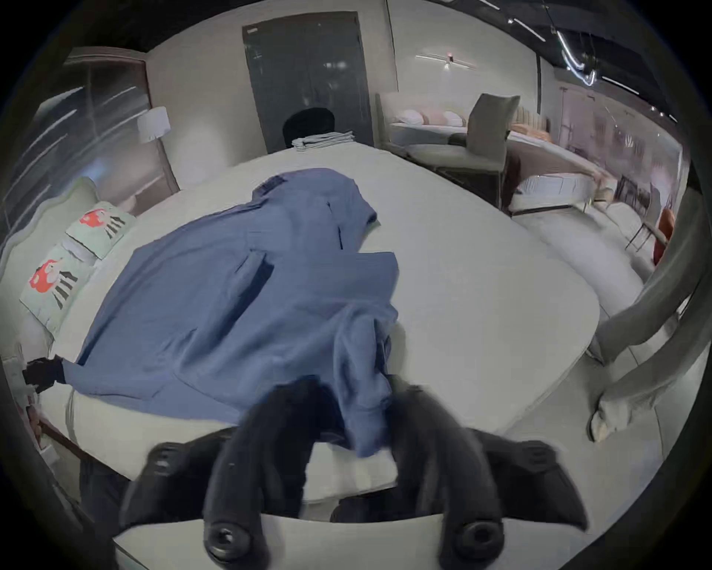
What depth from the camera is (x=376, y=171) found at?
0.478 meters

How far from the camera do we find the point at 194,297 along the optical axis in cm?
21.8

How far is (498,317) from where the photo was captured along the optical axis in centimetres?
17.1

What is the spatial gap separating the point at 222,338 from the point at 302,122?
2073 mm

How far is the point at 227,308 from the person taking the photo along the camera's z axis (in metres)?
0.184

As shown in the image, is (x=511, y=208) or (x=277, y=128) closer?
(x=511, y=208)

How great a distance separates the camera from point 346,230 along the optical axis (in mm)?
273

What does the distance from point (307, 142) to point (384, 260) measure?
3.245 feet

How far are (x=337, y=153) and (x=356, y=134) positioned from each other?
237.9cm

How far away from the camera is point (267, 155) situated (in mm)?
1039

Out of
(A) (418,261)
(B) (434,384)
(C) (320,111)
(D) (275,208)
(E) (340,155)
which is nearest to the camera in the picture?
(B) (434,384)

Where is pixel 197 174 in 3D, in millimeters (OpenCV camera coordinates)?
(-2128, -1498, 2027)

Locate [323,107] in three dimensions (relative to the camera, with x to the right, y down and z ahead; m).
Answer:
(-0.427, -2.324, 2.068)

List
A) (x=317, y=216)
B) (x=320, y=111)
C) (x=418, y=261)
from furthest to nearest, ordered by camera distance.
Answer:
(x=320, y=111)
(x=317, y=216)
(x=418, y=261)

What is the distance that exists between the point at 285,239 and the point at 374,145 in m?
3.112

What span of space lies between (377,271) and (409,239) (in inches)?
3.09

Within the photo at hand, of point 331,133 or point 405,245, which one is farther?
point 331,133

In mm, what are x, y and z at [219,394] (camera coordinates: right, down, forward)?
(-104, 82, 125)

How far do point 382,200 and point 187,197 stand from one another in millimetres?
967

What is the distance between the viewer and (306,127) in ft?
4.999

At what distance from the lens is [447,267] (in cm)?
21.9

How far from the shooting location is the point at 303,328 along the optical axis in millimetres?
158

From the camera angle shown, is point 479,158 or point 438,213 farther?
point 479,158
